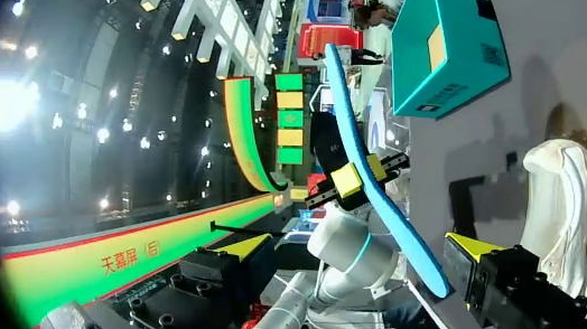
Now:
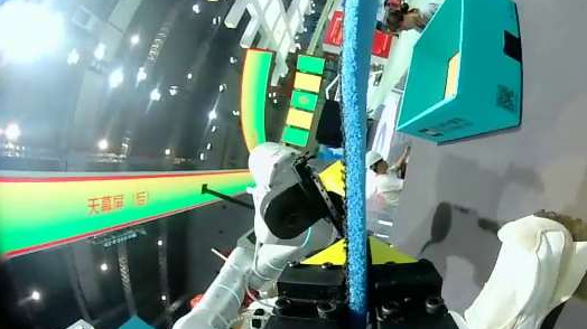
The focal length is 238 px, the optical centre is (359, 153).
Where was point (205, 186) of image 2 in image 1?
[213, 223]
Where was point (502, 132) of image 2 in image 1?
[496, 88]
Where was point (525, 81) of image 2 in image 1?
[505, 36]
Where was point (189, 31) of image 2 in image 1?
[164, 74]
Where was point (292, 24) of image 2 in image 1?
[263, 45]
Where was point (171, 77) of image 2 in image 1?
[157, 123]
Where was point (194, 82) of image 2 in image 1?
[179, 123]
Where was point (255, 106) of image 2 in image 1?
[245, 134]
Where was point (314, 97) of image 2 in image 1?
[299, 113]
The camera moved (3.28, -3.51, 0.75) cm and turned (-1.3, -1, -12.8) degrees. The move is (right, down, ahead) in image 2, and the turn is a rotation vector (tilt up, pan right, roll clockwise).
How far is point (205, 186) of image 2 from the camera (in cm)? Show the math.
In image 1: (213, 223)
Lens distortion: too large to triangulate
Depth by eye ~ 629.9 cm
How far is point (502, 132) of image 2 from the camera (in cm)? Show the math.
In image 1: (496, 88)
Lens distortion: too large to triangulate
Depth by eye ~ 39.2 cm
